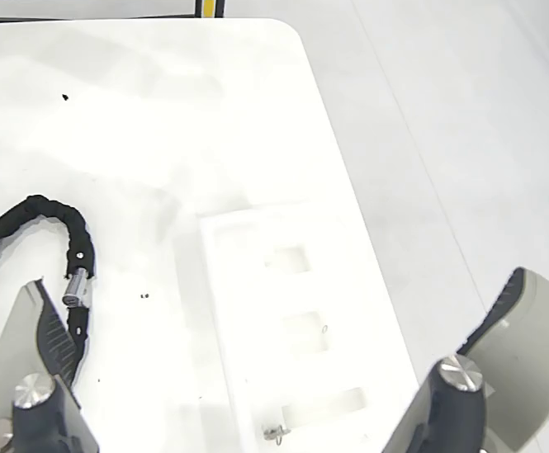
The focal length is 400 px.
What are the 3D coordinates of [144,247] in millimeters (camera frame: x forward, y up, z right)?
(479, -27, -162)

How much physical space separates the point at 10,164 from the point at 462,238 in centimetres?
128.9

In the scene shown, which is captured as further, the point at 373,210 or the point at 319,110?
the point at 373,210

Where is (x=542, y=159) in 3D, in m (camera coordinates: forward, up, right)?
(1.591, 0.268, 1.070)

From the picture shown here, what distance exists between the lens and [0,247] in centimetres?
44.2

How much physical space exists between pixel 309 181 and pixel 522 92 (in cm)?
166.2

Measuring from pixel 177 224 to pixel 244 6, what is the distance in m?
1.428

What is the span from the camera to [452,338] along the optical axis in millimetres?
1158

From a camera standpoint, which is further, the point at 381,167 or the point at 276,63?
the point at 381,167

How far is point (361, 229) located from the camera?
509 millimetres

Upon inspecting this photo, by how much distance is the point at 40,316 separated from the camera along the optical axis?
0.100 meters

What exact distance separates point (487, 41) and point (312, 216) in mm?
1850

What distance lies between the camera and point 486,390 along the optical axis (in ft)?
0.267

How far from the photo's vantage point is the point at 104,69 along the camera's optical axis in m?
0.585

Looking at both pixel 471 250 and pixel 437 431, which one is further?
pixel 471 250

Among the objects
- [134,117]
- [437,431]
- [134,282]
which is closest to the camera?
[437,431]

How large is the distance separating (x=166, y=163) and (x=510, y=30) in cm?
210.0

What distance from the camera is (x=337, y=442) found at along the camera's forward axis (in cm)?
39.7

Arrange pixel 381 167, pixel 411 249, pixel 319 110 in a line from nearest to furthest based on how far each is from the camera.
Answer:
pixel 319 110 < pixel 411 249 < pixel 381 167

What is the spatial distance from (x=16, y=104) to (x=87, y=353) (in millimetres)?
358

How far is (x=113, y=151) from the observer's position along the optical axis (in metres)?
0.529

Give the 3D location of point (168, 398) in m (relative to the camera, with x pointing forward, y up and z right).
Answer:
(0.412, -0.188, -0.118)

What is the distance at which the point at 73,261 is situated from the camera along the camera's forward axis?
0.436 metres
